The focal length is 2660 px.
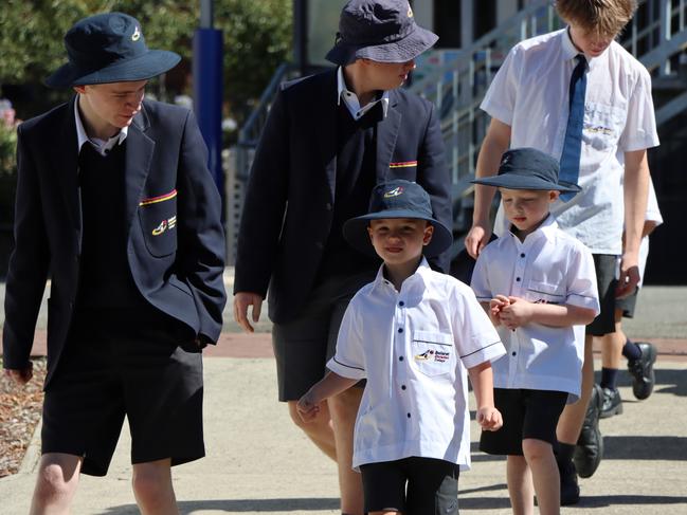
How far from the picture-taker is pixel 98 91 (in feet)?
25.4

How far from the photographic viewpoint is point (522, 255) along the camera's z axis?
8.93 m

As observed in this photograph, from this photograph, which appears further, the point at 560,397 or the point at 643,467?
the point at 643,467

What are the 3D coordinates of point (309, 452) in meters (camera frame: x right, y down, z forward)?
(-0.16, 0.93, 12.64)

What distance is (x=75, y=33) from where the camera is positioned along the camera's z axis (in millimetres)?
7842

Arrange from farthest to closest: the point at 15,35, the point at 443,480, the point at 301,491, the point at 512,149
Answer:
1. the point at 15,35
2. the point at 301,491
3. the point at 512,149
4. the point at 443,480

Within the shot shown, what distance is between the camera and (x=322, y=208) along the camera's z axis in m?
8.94

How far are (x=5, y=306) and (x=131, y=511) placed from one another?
267cm

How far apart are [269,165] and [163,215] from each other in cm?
114

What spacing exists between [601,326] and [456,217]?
15286 mm

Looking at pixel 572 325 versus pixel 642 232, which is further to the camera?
pixel 642 232

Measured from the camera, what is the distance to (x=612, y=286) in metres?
10.4

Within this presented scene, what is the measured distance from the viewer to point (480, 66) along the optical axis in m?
26.9

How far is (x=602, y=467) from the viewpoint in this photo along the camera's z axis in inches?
460

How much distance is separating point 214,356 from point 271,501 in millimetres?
6431

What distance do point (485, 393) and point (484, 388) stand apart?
3 centimetres

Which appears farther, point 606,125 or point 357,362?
point 606,125

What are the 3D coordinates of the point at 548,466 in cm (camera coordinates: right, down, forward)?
(68, 70, 883)

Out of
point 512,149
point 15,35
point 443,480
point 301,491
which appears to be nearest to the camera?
point 443,480

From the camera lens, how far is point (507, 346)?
8.92 m

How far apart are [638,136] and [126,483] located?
9.32 ft

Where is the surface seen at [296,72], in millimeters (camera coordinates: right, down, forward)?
(-537, -2138, 30674)

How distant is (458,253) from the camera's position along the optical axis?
24.3m
